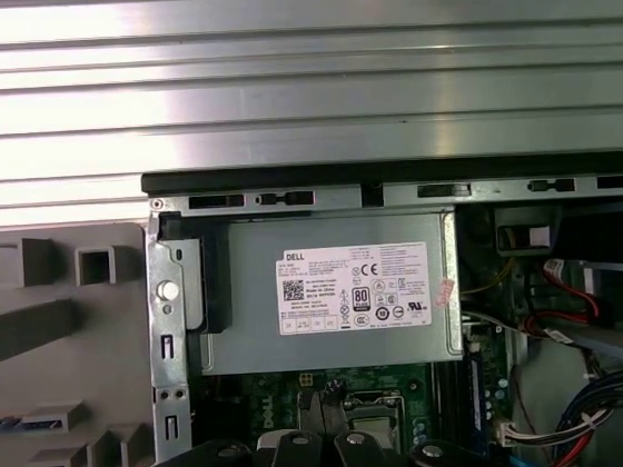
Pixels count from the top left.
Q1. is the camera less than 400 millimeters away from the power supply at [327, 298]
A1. yes

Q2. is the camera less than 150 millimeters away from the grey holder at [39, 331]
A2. no

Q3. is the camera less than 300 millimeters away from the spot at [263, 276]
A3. yes

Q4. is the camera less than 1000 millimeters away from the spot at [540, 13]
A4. yes

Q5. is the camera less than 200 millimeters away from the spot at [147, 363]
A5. no

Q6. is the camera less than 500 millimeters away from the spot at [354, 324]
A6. yes

